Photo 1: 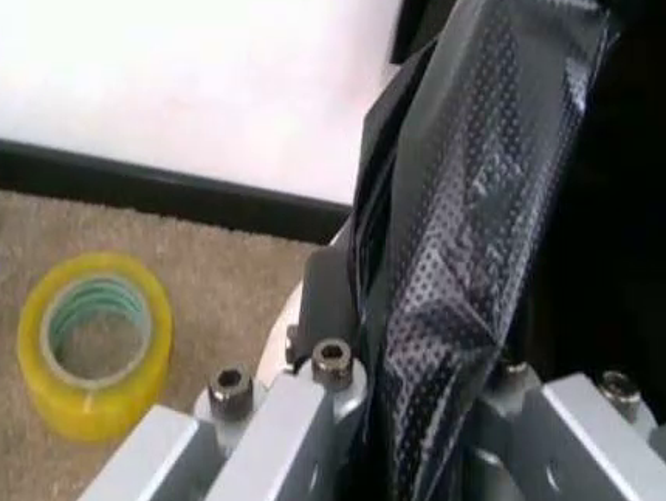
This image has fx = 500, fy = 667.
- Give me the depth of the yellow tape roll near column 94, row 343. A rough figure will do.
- ~46 cm
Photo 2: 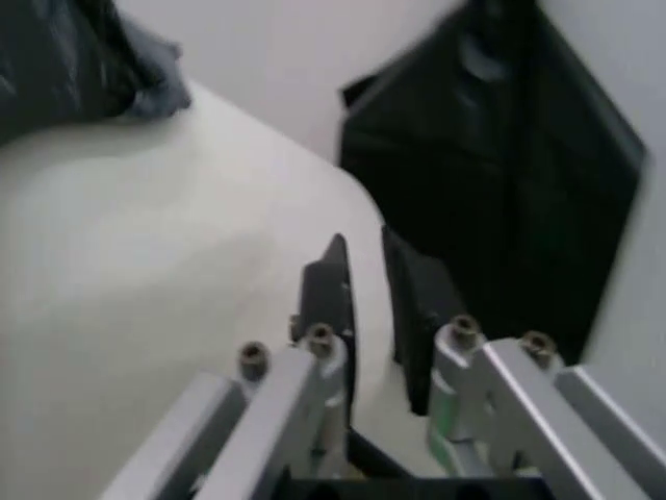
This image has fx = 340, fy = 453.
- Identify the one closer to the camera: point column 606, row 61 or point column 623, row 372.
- point column 606, row 61
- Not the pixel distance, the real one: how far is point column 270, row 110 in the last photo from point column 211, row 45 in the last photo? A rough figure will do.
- ~14 cm
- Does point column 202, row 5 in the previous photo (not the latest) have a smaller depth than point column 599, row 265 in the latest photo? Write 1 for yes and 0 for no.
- 0
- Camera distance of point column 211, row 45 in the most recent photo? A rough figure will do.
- ~55 cm
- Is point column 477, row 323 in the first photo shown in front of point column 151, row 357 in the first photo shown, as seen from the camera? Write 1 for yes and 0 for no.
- 1
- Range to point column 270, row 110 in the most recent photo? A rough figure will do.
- ~52 cm
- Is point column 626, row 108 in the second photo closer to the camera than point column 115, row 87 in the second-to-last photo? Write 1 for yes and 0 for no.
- 1
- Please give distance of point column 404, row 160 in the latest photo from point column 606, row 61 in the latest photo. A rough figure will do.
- ~19 cm
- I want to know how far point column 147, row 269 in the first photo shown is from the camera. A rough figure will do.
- ~51 cm
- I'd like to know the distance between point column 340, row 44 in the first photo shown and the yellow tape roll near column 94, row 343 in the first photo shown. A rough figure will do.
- ~30 cm
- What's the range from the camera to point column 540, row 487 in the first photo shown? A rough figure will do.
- ~8 cm
